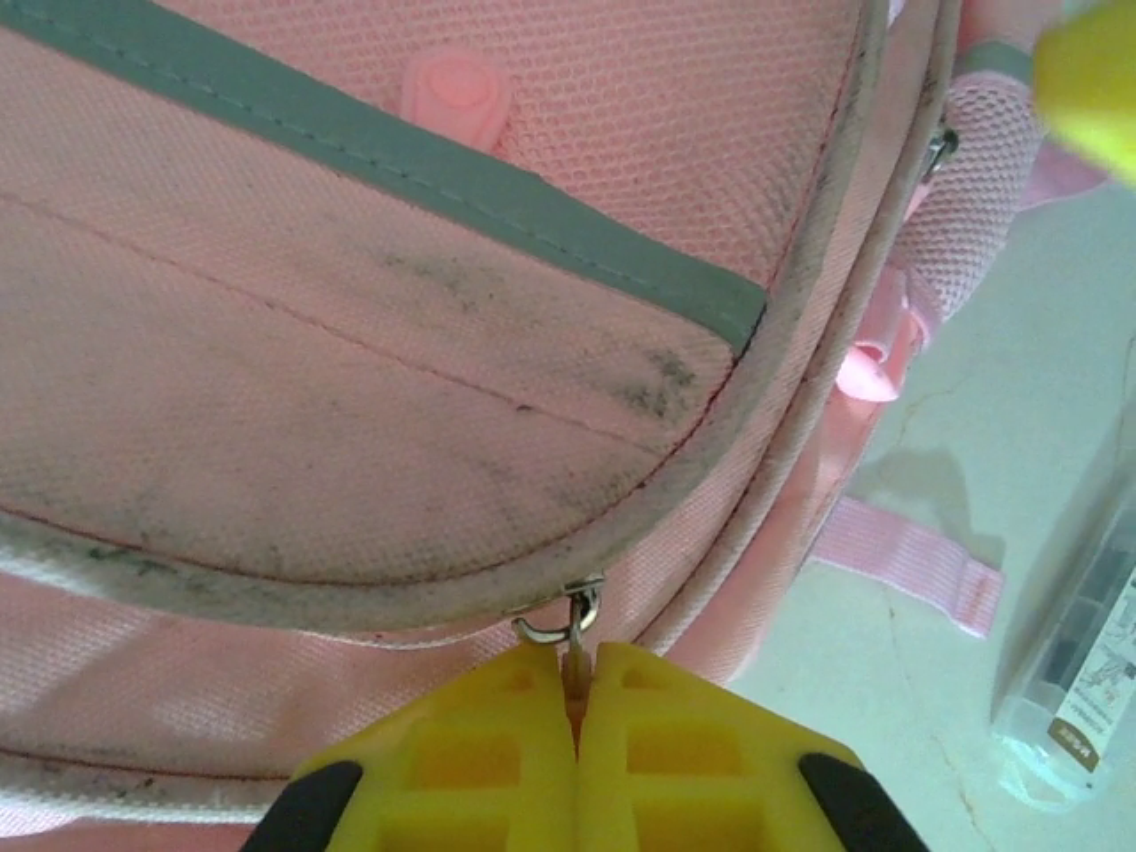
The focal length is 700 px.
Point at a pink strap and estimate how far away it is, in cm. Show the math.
Pixel: (865, 540)
Opposite edges: (900, 590), (930, 529)
Size in the image = sqrt((930 - 900)^2 + (590 - 529)^2) = 68 px
True size ≈ 2.6 cm
Distance from the camera = focal length * true size / size in the image = 700 * 2.6 / 68 = 26.8 cm
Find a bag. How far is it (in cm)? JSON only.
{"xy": [364, 380], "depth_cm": 8.7}
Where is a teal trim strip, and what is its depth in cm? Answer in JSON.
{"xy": [139, 43], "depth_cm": 9.0}
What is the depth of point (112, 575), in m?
0.074
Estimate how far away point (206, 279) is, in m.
0.085
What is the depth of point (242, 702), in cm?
9.4
